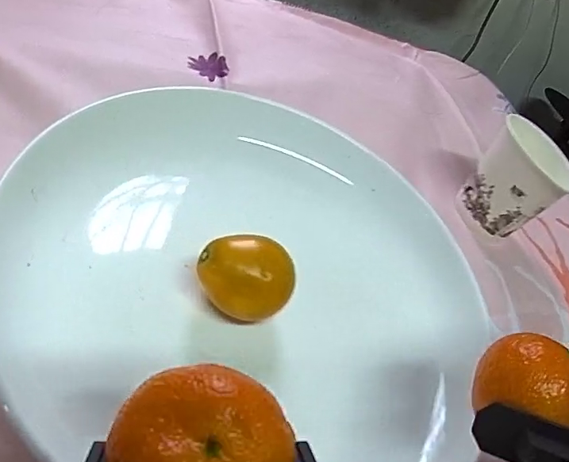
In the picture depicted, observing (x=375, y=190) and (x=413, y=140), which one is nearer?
(x=375, y=190)

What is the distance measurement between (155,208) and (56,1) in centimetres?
23.7

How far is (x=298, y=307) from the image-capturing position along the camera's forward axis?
9.49 inches

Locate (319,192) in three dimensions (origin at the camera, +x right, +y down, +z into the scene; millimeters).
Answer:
(22, -24, 298)

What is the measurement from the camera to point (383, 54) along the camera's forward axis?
1.583ft

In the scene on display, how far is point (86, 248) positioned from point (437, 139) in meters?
0.32

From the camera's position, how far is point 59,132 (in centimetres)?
21.6

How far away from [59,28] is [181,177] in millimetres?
170

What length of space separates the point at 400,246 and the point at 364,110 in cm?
14.2

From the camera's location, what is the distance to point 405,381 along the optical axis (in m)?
0.24

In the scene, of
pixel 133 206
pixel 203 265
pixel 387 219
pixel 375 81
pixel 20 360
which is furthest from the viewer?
pixel 375 81

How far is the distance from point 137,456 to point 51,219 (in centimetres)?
14.8

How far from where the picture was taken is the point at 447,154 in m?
0.41

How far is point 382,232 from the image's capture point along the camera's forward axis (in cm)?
29.6

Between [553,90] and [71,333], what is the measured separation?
4.578 ft

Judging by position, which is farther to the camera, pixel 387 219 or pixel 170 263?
pixel 387 219

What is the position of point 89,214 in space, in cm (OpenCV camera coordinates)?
(-9.2, -1.0, 21.9)

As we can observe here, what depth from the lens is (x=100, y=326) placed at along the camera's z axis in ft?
0.62

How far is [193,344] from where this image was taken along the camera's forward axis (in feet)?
0.67

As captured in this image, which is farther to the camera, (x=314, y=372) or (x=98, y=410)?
(x=314, y=372)

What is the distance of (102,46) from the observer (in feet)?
1.02

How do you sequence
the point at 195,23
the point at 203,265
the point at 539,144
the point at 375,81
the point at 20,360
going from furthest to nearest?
the point at 375,81
the point at 195,23
the point at 539,144
the point at 203,265
the point at 20,360

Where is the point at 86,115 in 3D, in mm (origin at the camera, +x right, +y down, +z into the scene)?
(-97, -63, 231)
